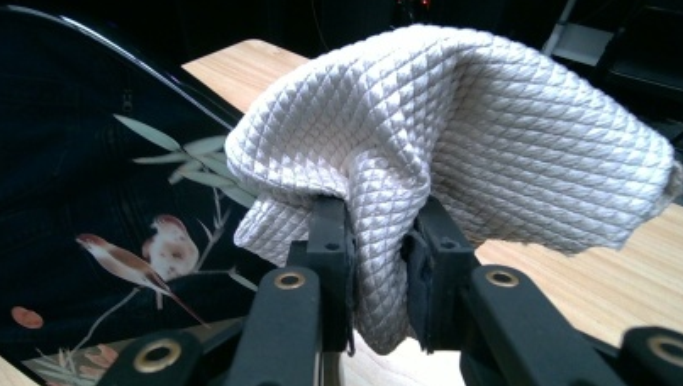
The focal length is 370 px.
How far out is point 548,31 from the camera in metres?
1.70

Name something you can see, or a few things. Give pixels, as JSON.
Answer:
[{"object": "diamond-patterned fabric", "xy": [424, 134]}]

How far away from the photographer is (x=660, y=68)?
4.131 ft

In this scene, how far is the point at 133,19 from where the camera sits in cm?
121.8

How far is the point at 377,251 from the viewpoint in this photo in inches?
3.35

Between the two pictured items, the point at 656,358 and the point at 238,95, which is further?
the point at 238,95

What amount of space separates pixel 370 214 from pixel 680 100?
1.57 m

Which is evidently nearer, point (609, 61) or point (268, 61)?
point (268, 61)

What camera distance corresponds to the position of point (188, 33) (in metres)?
1.37

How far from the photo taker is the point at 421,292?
3.19 inches

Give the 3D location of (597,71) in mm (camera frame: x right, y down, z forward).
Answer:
(949, -449, 1357)

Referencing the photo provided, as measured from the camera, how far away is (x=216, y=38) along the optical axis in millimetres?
1449

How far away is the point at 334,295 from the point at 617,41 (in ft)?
5.35

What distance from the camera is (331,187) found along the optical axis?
3.65 inches

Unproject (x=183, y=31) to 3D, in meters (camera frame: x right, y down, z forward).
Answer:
(-0.581, -0.597, 1.354)

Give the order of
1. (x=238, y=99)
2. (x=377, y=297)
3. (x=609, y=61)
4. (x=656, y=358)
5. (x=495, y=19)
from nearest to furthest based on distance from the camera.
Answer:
(x=656, y=358), (x=377, y=297), (x=238, y=99), (x=609, y=61), (x=495, y=19)

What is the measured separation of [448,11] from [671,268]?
1659 mm

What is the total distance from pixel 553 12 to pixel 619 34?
1.598 feet
